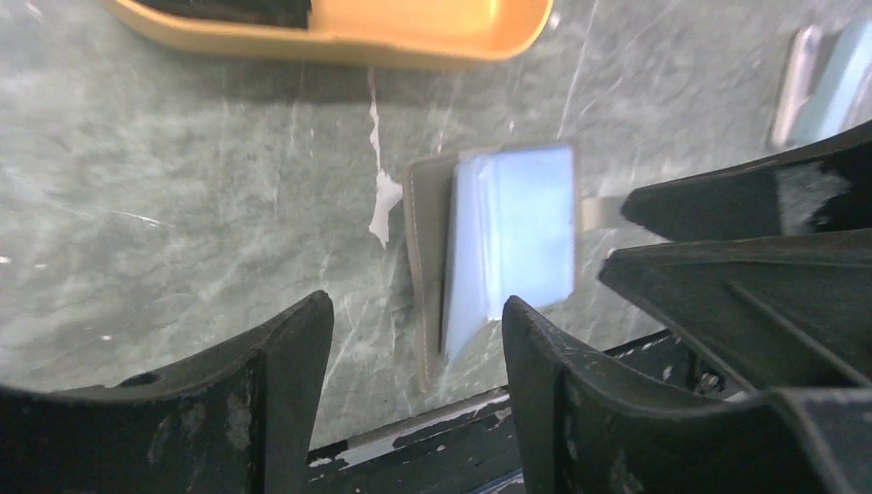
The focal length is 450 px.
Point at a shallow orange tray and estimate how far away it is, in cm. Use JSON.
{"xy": [440, 35], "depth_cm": 22.3}
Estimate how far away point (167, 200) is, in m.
0.182
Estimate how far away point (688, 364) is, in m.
0.386
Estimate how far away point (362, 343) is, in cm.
23.6
